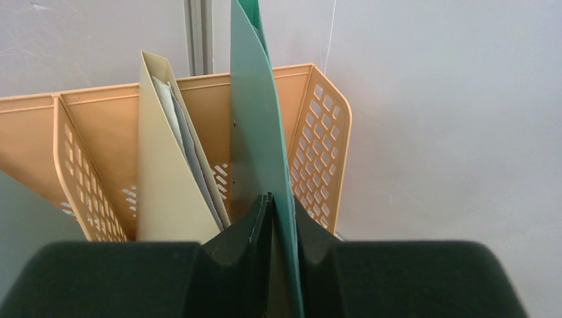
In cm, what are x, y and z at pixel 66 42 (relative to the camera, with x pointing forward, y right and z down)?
(33.8, -25.9, -14.4)

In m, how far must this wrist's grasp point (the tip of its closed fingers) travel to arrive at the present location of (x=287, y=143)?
0.24

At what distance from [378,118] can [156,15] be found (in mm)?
334

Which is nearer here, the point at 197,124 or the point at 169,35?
the point at 197,124

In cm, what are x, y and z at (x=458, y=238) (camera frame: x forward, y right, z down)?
(33.2, 20.8, 8.9)

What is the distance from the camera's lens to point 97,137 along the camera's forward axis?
26.4cm

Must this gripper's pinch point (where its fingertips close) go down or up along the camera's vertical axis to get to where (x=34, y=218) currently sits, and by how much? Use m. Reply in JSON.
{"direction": "down", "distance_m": 0.031}

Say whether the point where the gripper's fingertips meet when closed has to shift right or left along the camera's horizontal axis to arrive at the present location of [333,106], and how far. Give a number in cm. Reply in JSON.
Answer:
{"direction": "right", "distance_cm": 5.6}

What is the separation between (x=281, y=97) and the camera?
332 mm

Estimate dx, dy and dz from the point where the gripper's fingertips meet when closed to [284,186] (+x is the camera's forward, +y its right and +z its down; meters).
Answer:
(-0.039, 0.003, -0.009)

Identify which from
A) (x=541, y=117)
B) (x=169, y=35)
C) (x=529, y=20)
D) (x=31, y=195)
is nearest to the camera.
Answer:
(x=529, y=20)

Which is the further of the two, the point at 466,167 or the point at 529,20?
the point at 466,167

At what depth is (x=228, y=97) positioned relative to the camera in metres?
0.30

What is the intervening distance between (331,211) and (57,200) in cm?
30.0

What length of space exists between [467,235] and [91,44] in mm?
513

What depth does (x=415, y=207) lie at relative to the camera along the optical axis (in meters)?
0.35

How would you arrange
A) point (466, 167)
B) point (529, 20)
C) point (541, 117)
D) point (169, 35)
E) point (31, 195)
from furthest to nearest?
point (169, 35) → point (466, 167) → point (31, 195) → point (541, 117) → point (529, 20)

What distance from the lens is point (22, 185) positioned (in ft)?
0.80

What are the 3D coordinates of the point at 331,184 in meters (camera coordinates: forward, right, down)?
(0.332, 0.057, 0.026)

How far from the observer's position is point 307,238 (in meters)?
0.09

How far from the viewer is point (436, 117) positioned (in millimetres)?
281

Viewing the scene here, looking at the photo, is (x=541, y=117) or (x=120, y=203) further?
(x=120, y=203)

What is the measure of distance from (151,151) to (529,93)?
0.30 m

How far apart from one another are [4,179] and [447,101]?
388mm

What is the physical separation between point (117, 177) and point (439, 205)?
36.4cm

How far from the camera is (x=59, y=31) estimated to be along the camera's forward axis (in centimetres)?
32.7

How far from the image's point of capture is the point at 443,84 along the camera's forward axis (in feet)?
0.86
